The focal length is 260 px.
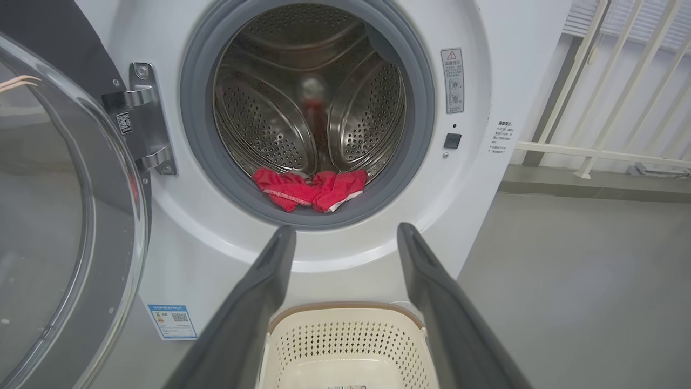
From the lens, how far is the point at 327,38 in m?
0.572

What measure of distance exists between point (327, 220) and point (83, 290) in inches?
11.92

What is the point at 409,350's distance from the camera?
51.6 centimetres

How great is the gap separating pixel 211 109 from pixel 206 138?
0.040 metres

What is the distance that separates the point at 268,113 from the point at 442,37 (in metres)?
0.496

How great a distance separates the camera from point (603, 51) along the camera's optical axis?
1.228m

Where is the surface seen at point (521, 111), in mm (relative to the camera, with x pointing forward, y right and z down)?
(358, 244, -138)

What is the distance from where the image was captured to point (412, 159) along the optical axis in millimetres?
396

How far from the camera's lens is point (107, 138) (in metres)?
0.180

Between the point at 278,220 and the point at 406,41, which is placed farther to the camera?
the point at 278,220

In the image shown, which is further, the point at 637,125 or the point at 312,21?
the point at 637,125

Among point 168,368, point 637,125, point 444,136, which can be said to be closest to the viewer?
point 444,136

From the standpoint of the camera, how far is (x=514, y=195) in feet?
4.602

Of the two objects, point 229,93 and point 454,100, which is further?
point 229,93

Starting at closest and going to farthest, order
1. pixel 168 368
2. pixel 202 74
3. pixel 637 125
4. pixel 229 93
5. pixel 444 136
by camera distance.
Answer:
pixel 202 74
pixel 444 136
pixel 168 368
pixel 229 93
pixel 637 125

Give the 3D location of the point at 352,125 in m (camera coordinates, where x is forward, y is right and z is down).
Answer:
(0.706, 0.017, -0.228)

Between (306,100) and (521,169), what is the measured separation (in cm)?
143.2

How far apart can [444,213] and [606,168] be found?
1876 millimetres

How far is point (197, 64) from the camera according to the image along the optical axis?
0.982 ft

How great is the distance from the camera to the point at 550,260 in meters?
0.953

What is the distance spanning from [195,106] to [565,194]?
1.834 meters

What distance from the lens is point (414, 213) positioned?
450 millimetres

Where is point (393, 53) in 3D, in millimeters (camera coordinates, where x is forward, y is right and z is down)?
(336, 62, -203)
